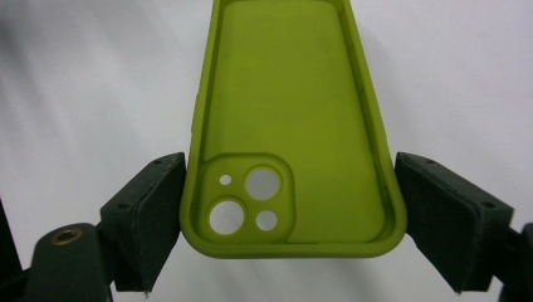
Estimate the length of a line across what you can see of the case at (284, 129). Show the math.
Physical span: about 6.7 cm
Opposite edges: (192, 129), (384, 129)
Span in pixels = 384 - 192 = 192 px
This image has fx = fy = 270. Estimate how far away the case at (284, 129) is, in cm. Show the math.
Depth = focal length * physical span / span in pixels = 270 * 6.7 / 192 = 9.4 cm
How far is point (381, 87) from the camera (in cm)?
19.2
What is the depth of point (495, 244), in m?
0.062
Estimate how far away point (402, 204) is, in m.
0.085
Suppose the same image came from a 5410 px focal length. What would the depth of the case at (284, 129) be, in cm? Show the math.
Depth = focal length * physical span / span in pixels = 5410 * 6.7 / 192 = 188.8 cm
